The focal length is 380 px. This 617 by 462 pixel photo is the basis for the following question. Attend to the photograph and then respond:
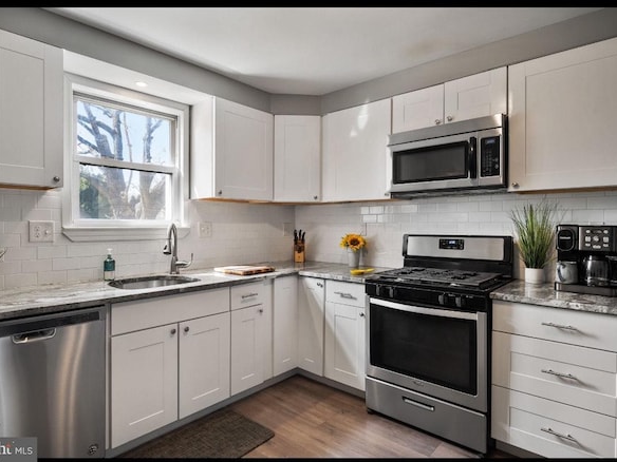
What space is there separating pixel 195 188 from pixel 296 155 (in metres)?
0.91

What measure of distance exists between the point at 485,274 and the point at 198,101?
246 cm

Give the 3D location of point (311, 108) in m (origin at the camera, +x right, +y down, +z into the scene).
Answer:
(0.02, -1.09, 3.37)

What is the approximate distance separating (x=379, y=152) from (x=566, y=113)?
1186 mm

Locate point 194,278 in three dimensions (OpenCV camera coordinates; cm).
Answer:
(-79, 33, 261)

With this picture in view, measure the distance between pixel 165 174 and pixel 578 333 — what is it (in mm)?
2859

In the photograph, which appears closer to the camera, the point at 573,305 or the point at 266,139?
the point at 573,305

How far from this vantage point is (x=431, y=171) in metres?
2.61

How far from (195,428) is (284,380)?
0.89 metres

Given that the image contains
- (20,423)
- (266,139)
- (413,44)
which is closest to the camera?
(20,423)

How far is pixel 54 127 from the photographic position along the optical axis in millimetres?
2033

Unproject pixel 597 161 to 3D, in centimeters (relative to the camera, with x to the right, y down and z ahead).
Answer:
(155, -37, 207)

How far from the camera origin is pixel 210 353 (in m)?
2.44

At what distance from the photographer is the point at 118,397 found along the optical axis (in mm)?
1982

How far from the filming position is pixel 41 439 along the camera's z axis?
1.70m

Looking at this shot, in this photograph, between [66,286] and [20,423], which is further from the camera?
[66,286]

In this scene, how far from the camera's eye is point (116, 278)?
255 centimetres

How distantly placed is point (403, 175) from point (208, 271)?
1639 millimetres

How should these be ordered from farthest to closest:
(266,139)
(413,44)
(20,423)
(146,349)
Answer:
(266,139)
(413,44)
(146,349)
(20,423)

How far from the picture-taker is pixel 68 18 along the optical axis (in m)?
2.08

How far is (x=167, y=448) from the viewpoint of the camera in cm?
210

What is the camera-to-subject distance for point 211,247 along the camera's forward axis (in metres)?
3.18

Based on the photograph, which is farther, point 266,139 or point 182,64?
point 266,139
